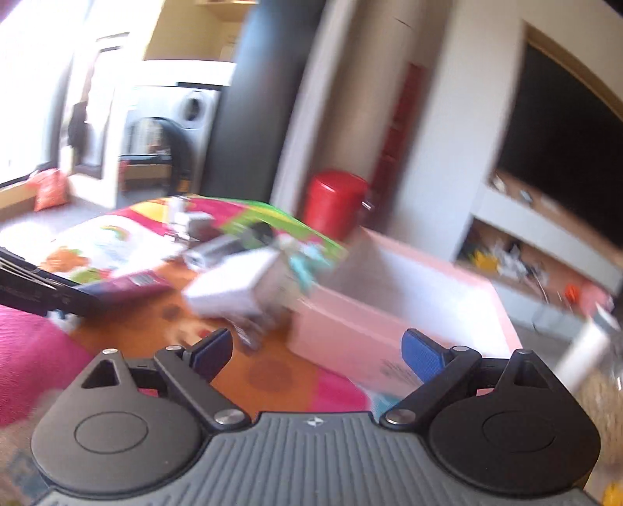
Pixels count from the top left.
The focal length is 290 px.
more distant of pixel column 382, row 208 / pixel column 78, row 314: Pixel column 382, row 208
nearest pick (pixel column 178, row 186, pixel column 556, row 317): Pixel column 178, row 186
estimated depth of pixel column 448, row 57: 124cm
distance between pixel column 366, row 380 and pixel column 556, row 317: 234cm
pixel column 143, row 92 camera distance: 113cm
